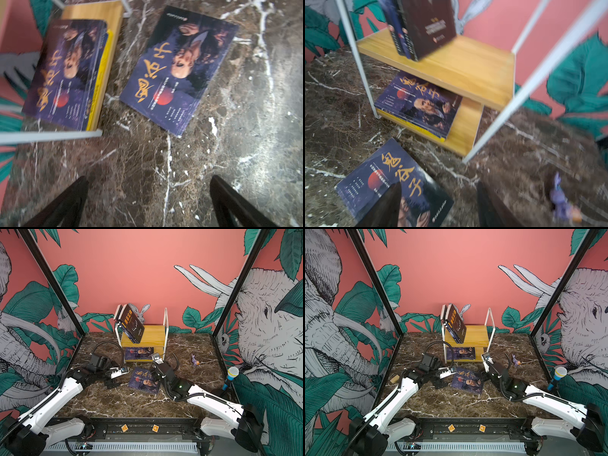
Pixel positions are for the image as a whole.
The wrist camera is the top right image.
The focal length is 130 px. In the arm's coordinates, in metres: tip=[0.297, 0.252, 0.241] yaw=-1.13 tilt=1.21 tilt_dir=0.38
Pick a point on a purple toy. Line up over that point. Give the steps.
Purple toy: at (560, 202)
Going straight down, the gripper lands at: (421, 221)
Error right in the image ≈ 0.324 m
Error up in the image ≈ 0.038 m
Image right, in the arm's axes = (cos(yaw), sin(yaw)) = (cos(-1.13), sin(-1.13)) = (0.427, -0.904)
Image up, in the arm's axes = (-sin(yaw), cos(yaw)) = (0.904, 0.427)
Move = error right × image right + error up × image up = 0.324 × (0.427, -0.904) + 0.038 × (0.904, 0.427) = (0.173, -0.277) m
Target = tip + move = (0.297, 0.252) + (0.173, -0.277) = (0.470, -0.025) m
Length of the move = √(0.173² + (-0.277)²) = 0.327 m
Lined up already (within 0.02 m)? 0.327 ≥ 0.02, so no
